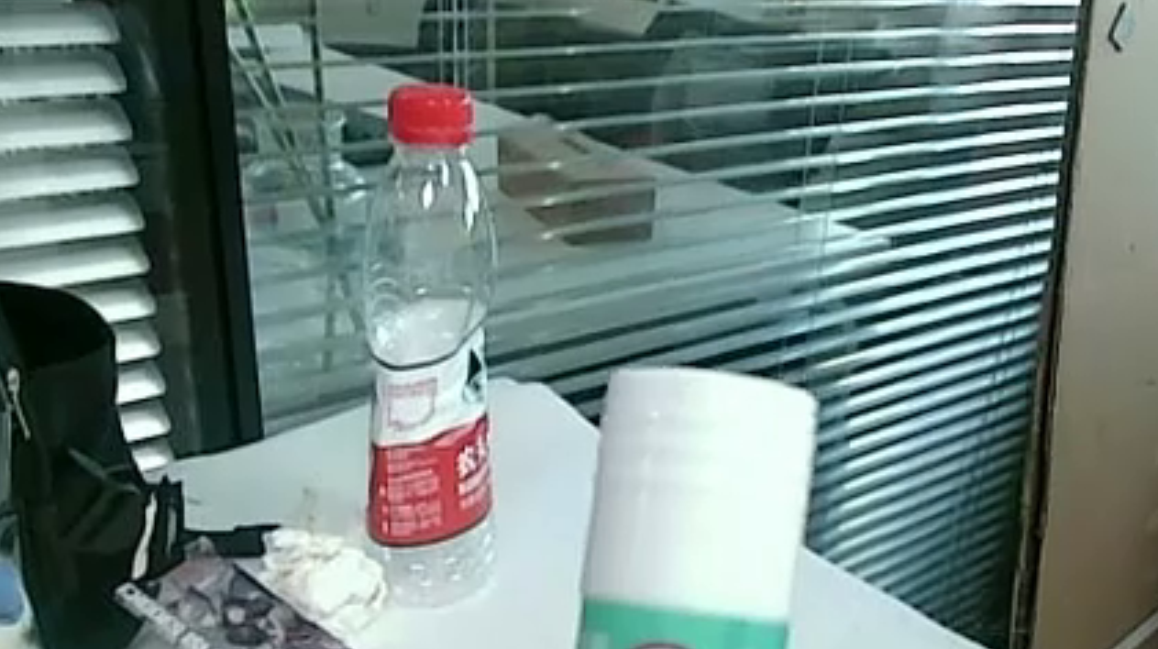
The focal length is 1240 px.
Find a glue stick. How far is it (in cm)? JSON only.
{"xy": [708, 452], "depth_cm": 12.7}
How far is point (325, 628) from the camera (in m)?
0.51
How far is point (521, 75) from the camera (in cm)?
76.8
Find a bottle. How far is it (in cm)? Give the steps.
Position in the image: (433, 237)
Edge pixels: (429, 86), (429, 603)
Span in pixels = 603 - 86 = 517 px
Real span ≈ 21.9 cm
Depth = focal length × real span / span in pixels = 1240 × 21.9 / 517 = 52.5 cm
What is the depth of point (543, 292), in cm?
83.9
